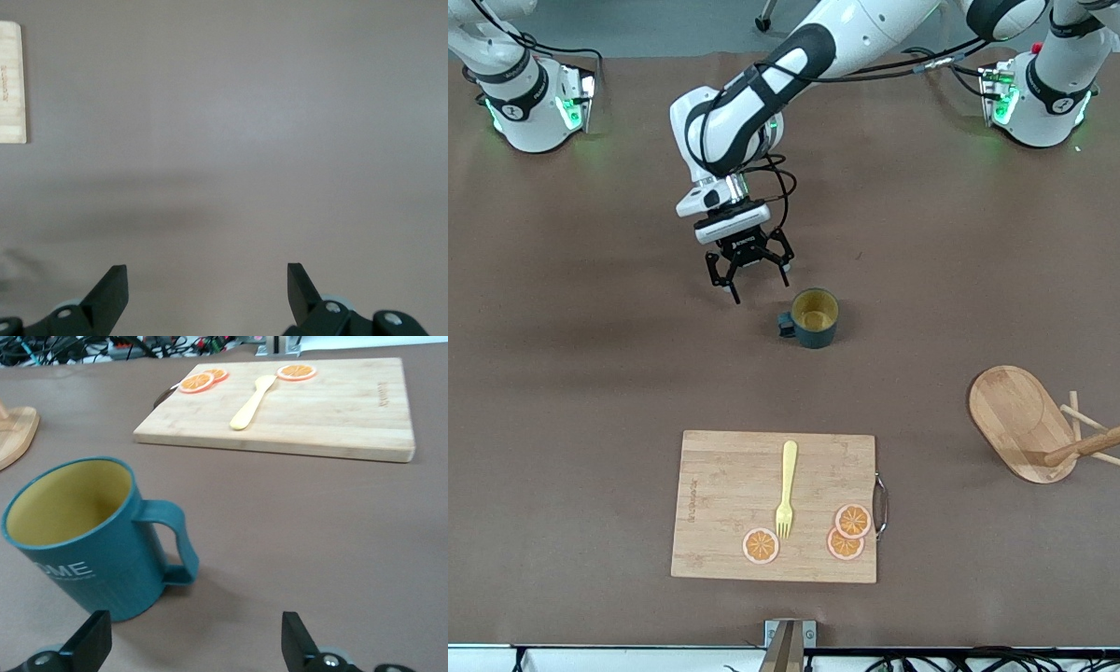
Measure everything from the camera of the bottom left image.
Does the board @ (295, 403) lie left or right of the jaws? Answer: right
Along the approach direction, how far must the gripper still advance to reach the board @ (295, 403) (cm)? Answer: 23.2 centimetres
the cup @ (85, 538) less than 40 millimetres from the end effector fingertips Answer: no
